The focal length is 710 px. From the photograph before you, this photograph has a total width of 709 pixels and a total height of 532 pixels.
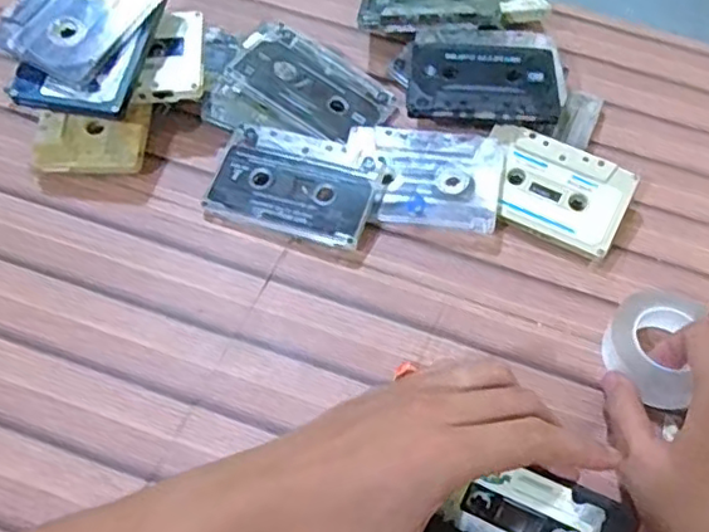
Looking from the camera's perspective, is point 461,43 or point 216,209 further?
point 461,43

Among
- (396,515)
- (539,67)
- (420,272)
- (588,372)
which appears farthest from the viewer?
(539,67)

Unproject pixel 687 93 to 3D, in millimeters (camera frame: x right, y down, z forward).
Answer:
(249, -129, 512)

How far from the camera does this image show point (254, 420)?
1.257ft

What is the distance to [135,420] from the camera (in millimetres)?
383

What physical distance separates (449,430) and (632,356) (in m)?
0.143

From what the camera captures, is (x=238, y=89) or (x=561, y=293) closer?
(x=561, y=293)

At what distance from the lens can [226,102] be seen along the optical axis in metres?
0.489

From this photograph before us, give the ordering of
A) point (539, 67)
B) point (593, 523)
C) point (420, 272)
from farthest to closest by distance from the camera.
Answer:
point (539, 67), point (420, 272), point (593, 523)

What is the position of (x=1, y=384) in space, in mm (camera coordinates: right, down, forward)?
(-180, 62, 398)

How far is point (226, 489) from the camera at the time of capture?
300 millimetres

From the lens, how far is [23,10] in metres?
0.455

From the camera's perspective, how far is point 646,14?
176.6 cm

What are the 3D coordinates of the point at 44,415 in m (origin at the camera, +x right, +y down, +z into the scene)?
(-0.154, 0.077, 0.385)

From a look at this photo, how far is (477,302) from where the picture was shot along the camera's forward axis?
1.368ft

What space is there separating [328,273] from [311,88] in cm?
14.3

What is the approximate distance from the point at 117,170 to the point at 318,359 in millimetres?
172

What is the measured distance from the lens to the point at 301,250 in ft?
1.438

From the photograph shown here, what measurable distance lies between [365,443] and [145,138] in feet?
0.891

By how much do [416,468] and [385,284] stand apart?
0.158 meters

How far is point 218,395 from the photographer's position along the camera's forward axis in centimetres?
38.9

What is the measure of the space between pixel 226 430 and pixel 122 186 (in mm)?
181
